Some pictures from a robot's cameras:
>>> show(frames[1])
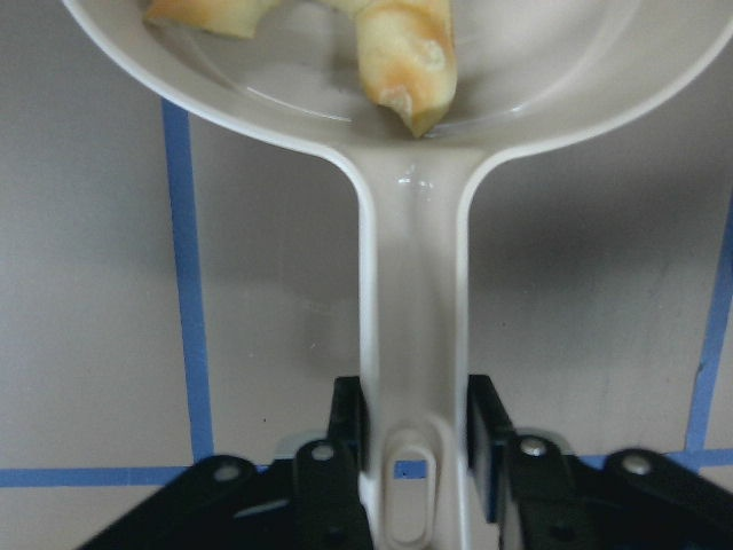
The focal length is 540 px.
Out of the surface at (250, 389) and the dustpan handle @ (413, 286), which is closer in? The dustpan handle @ (413, 286)
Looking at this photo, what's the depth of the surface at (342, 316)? 9.3 in
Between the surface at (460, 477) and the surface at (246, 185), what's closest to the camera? The surface at (460, 477)
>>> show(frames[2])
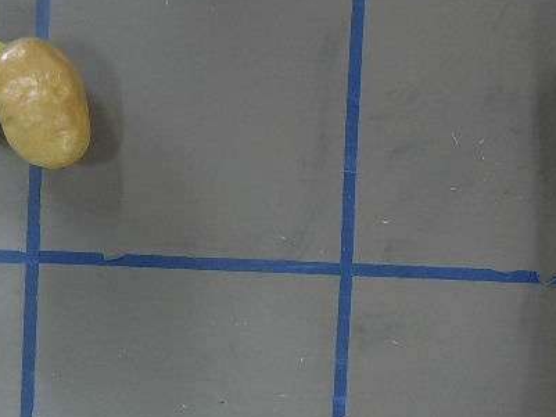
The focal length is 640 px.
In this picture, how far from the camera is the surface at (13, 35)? 20.1 in
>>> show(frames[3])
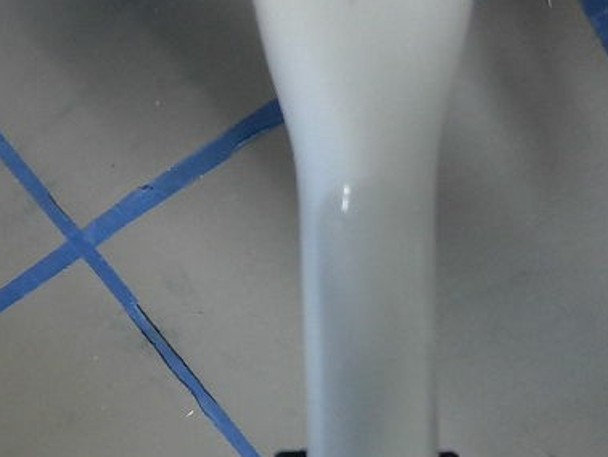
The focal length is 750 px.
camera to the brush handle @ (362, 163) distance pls 5.0 in
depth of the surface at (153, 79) 11.7 in
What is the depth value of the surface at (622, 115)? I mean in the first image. 5.8 in
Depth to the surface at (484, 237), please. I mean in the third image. 11.3 in
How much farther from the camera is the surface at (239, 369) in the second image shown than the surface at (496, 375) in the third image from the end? 10.0 in
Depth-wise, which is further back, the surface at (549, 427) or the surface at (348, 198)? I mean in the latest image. The surface at (549, 427)
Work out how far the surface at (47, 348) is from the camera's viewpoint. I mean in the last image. 15.2 in
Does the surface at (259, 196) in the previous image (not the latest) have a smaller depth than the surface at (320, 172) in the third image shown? No
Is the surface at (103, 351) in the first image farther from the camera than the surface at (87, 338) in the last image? No
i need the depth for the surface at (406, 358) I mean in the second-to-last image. 19.7 in
